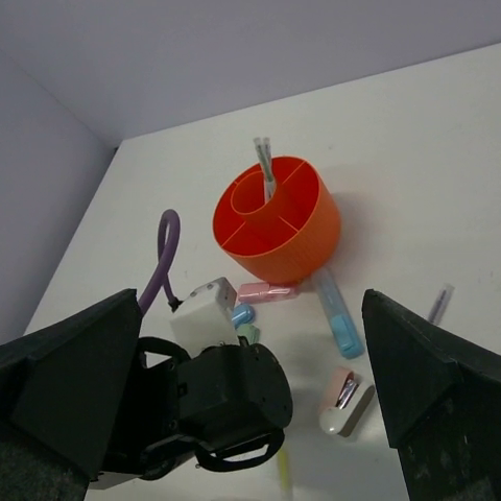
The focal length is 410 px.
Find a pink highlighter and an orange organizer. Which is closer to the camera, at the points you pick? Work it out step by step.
Pink highlighter: pixel (251, 292), depth ≈ 54.2 cm
Orange organizer: pixel (290, 235), depth ≈ 49.1 cm
Compare the depths: 49.1 < 54.2
Answer: orange organizer
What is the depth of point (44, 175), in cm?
88.6
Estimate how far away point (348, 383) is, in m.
0.41
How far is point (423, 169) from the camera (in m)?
0.52
